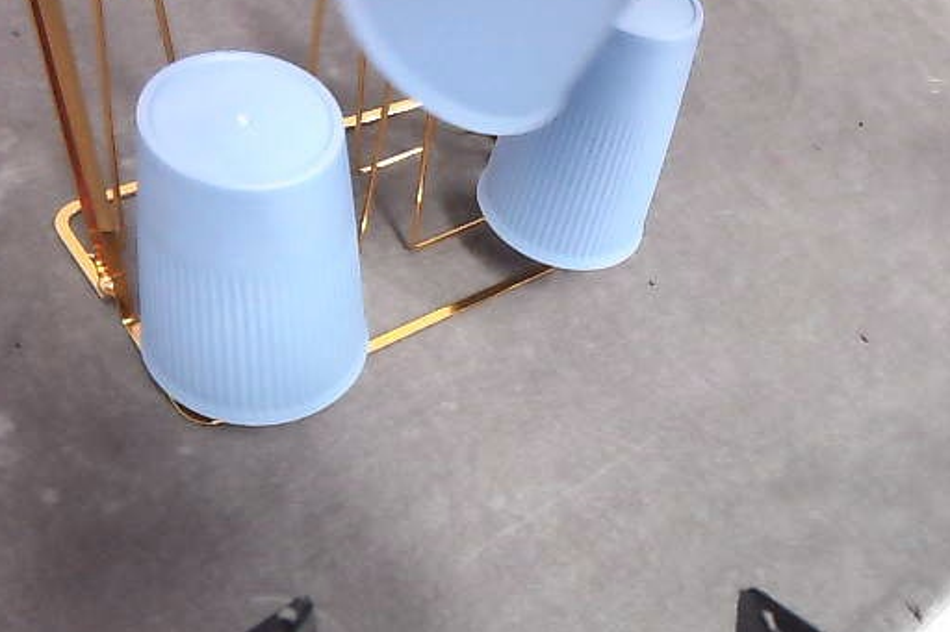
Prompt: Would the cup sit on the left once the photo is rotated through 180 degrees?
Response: No

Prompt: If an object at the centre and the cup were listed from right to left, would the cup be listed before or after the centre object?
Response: After

